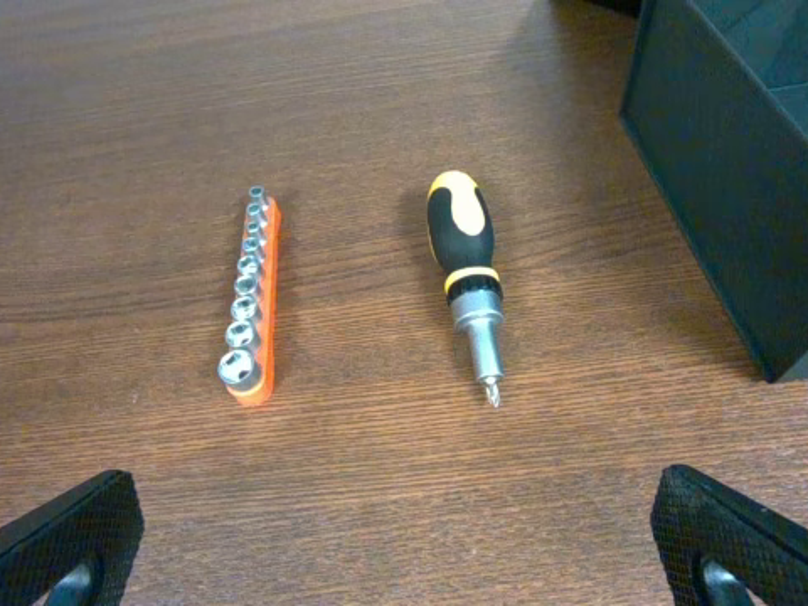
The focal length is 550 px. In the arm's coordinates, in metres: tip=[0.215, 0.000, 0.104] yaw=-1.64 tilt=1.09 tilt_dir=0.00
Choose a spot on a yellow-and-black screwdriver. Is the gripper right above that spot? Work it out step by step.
Yellow-and-black screwdriver: pixel (460, 226)
Spot straight below the gripper: (436, 597)
Offset right in the image ≈ 0.016 m
Offset up in the image ≈ 0.145 m
Image right, in the arm's axes = (cos(yaw), sin(yaw)) = (cos(-1.64), sin(-1.64)) = (-0.069, -0.998)
Image up, in the arm's axes = (-sin(yaw), cos(yaw)) = (0.998, -0.069)
Move = offset right × image right + offset up × image up = 0.016 × (-0.069, -0.998) + 0.145 × (0.998, -0.069) = (0.144, -0.026) m
Target = tip + move = (0.215, 0.000) + (0.144, -0.026) = (0.359, -0.026) m
Distance to move = √(0.144² + (-0.026)²) = 0.146 m
Lined up (within 0.02 m)? 0.146 ≥ 0.02, so no
